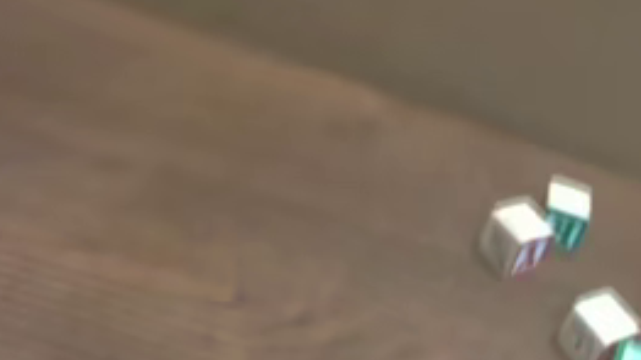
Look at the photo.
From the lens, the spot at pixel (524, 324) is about 44.3 cm away.
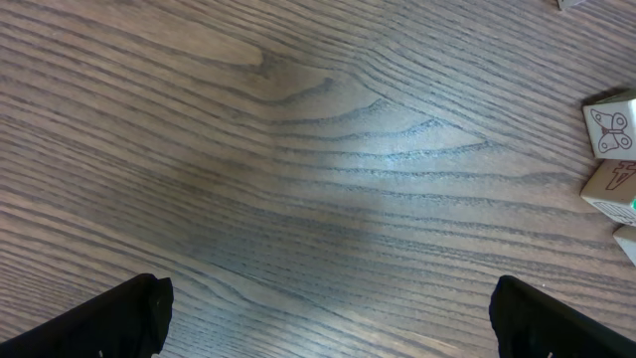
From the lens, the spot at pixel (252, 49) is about 17.3 cm away.
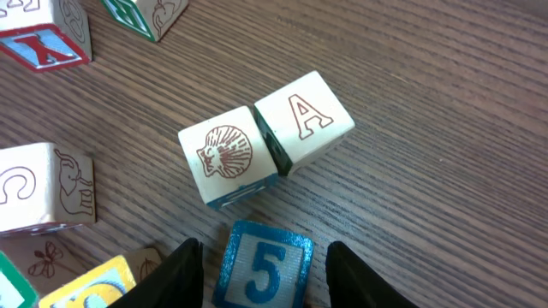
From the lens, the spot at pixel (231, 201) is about 12.2 cm away.
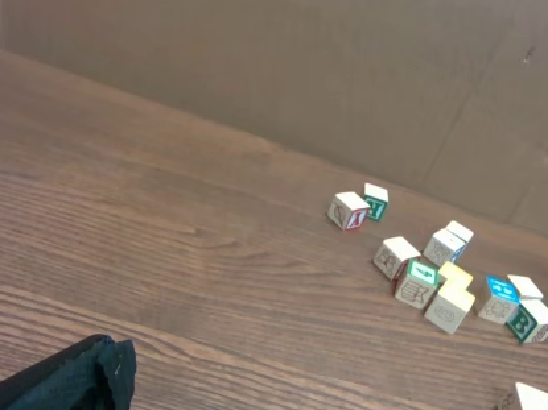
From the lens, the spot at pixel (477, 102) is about 55.3 cm away.
